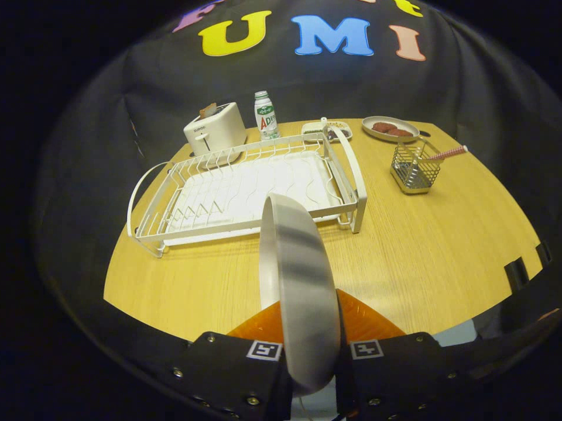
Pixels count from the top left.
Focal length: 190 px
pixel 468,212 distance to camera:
24.2 cm
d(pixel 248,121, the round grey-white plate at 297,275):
87.7 cm
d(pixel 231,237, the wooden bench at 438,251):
33.5 cm
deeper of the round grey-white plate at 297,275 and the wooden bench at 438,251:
the wooden bench
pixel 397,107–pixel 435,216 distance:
78.1 cm
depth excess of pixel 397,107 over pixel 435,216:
41.9 cm
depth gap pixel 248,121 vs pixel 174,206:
37.4 cm
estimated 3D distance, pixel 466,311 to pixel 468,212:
23.3 cm
